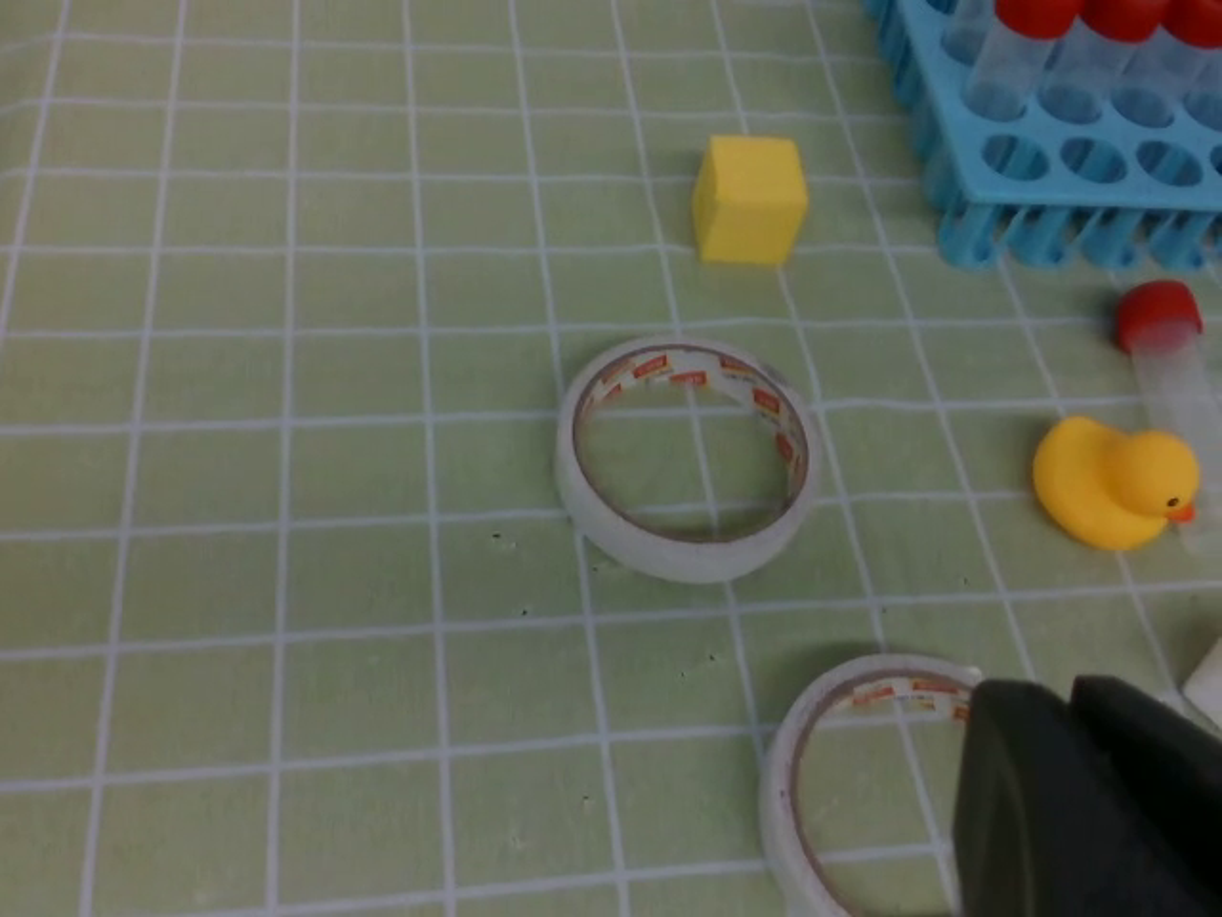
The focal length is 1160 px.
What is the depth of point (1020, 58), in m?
0.474
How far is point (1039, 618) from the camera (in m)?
0.423
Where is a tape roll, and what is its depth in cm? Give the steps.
Position in the image: (652, 362)
Opposite edges: (556, 446), (818, 475)
Apparent span = √((818 - 556)² + (475 - 446)²) = 264 px
Physical span ≈ 9.6 cm
Distance from the camera = focal length × physical span / apparent span = 1160 × 9.6 / 264 = 42.2 cm
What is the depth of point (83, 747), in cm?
35.1
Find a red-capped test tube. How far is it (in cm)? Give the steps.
Position in the image: (1024, 33)
Opposite edges: (988, 36), (1044, 64)
Apparent span = √((1044 - 988)² + (64 - 36)²) = 63 px
Physical span ≈ 2.6 cm
Distance from the camera = focal length × physical span / apparent span = 1160 × 2.6 / 63 = 47.9 cm
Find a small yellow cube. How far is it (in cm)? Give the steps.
Position in the image: (749, 201)
Opposite edges: (747, 263), (754, 137)
Apparent span = √((754 - 747)² + (263 - 137)²) = 126 px
Physical span ≈ 5.2 cm
Distance from the camera = focal length × physical span / apparent span = 1160 × 5.2 / 126 = 47.9 cm
